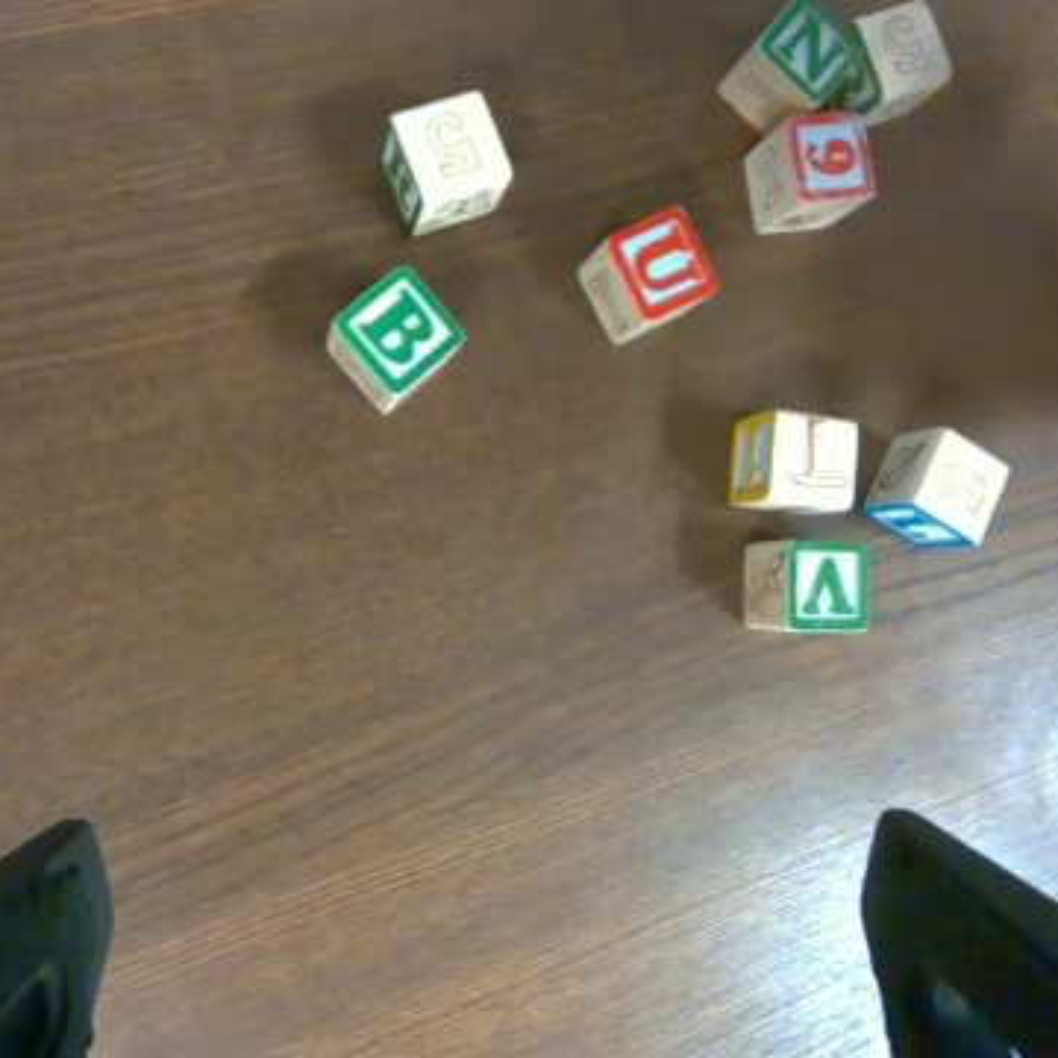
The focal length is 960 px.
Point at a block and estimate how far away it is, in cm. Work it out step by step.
Pixel: (448, 163)
Edges: (426, 103), (464, 217)
Apparent size = √((464 - 426)² + (217 - 103)²) = 120 px
Physical size ≈ 3.6 cm
Depth = focal length × physical size / apparent size = 960 × 3.6 / 120 = 28.8 cm
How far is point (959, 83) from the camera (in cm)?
37.4
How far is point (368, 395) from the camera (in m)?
0.31
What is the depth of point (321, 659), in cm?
30.4
